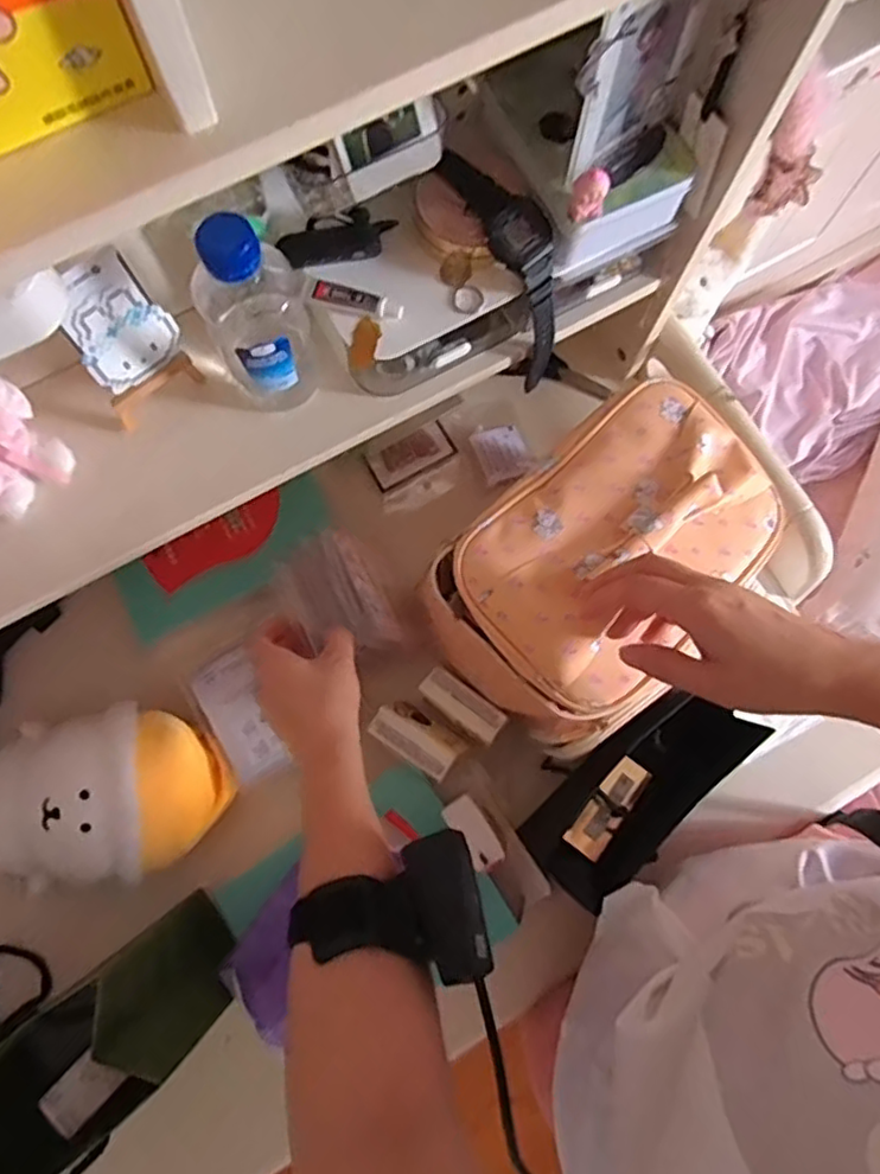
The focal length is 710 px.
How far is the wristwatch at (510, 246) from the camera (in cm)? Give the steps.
Opposite edges: (445, 148), (541, 379)
Physical span ≈ 17.0 cm
Apparent span = √((541 - 445)² + (379 - 148)²) = 250 px
Distance from the camera = focal length × physical span / apparent span = 710 × 17.0 / 250 = 48.3 cm
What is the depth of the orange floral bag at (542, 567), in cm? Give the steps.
Opposite edges: (473, 690), (740, 438)
Physical span ≈ 26.4 cm
Apparent span = √((740 - 473)² + (690 - 438)²) = 367 px
Distance from the camera = focal length × physical span / apparent span = 710 × 26.4 / 367 = 51.1 cm
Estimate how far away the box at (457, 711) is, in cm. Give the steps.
Opposite edges: (424, 678), (497, 735)
Physical span ≈ 7.5 cm
Apparent span = √((497 - 424)² + (735 - 678)²) = 93 px
Distance from the camera = focal length × physical span / apparent span = 710 × 7.5 / 93 = 57.3 cm
